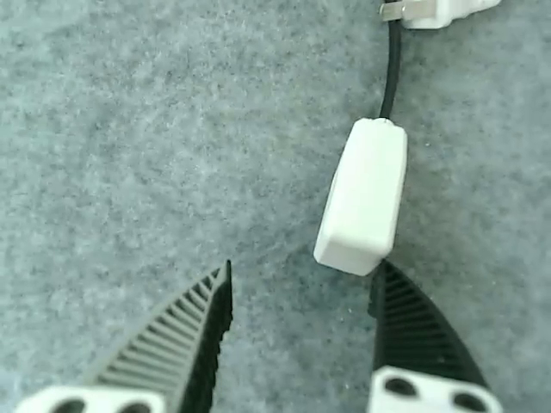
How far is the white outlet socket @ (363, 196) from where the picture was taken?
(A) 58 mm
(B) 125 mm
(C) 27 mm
B
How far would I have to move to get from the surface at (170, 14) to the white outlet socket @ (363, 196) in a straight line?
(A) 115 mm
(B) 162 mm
A
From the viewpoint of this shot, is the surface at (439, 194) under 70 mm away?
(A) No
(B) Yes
A
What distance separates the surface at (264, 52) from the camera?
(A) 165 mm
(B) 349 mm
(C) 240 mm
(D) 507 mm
A
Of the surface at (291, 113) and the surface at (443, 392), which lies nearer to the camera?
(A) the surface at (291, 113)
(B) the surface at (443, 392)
B
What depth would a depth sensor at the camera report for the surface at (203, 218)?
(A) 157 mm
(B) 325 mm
A
